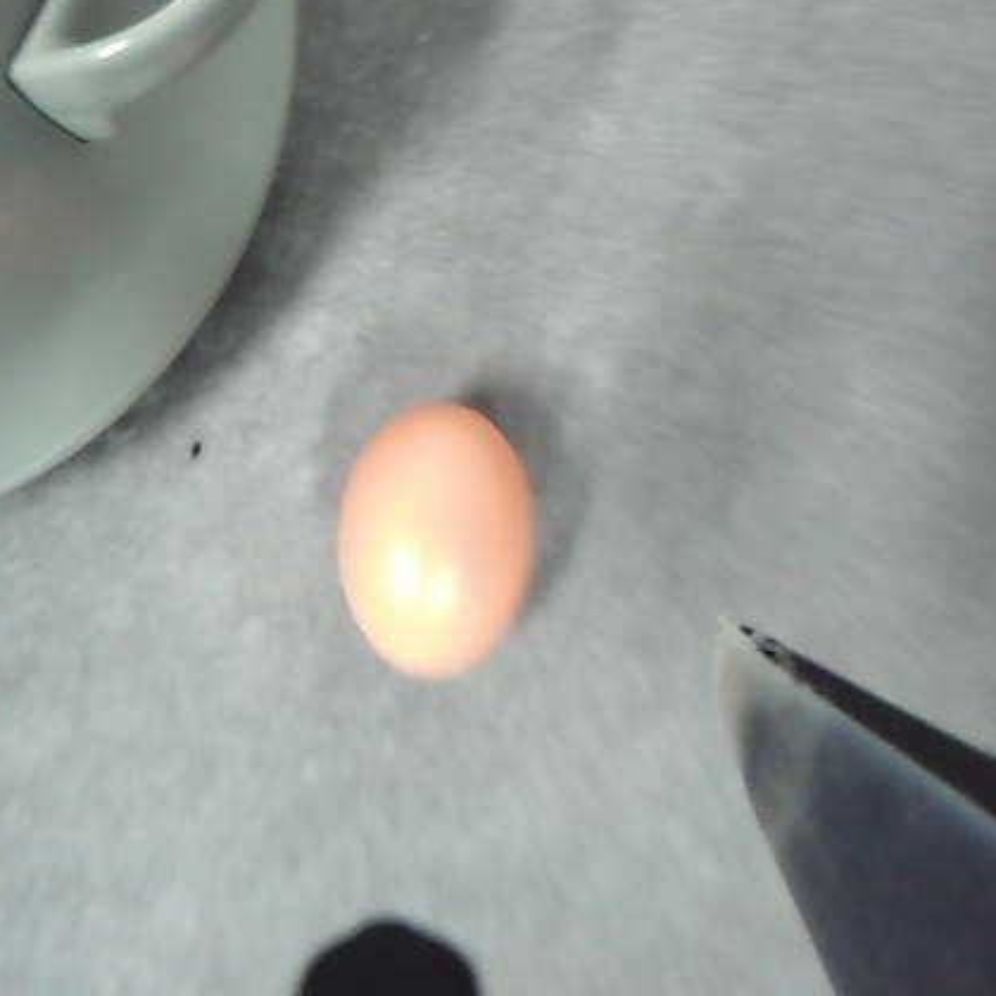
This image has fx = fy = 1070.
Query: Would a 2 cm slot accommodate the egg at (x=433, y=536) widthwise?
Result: no
